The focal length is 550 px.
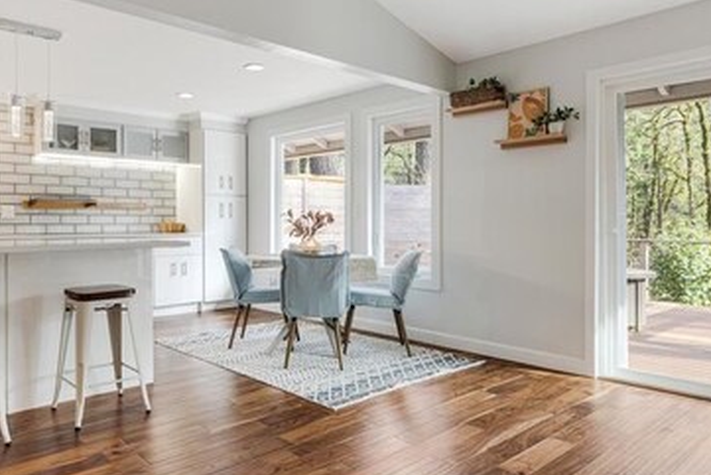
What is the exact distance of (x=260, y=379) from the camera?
359cm

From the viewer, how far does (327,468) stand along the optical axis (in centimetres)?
239

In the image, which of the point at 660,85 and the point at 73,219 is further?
the point at 73,219

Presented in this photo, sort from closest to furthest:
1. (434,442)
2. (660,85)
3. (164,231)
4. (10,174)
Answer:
(434,442) < (660,85) < (10,174) < (164,231)

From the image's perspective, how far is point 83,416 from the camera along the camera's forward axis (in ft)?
9.23

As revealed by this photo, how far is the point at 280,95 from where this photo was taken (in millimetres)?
5313

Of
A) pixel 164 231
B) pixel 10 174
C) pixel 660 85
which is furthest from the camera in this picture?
pixel 164 231

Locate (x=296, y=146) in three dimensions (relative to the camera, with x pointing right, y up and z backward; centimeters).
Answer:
(-71, 103, -625)

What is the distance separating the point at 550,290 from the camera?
13.5 feet

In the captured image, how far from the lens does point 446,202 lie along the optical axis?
4.65 metres

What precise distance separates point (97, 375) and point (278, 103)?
11.2 ft

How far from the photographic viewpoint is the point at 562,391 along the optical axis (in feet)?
11.9

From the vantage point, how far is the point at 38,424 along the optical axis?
268cm

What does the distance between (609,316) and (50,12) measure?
3.98m

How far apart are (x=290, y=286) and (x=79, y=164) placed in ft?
9.93

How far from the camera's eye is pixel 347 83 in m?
5.00

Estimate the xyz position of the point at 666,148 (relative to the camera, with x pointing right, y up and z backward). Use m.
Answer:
(2.08, 0.61, -4.10)

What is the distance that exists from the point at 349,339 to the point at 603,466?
2.43 m

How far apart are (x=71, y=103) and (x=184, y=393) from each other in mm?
3374

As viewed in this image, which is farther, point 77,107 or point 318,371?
point 77,107

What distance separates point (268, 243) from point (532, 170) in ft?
10.3

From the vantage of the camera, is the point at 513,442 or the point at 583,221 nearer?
the point at 513,442

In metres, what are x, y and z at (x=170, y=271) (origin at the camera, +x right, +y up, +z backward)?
(-2.04, -0.37, -5.80)
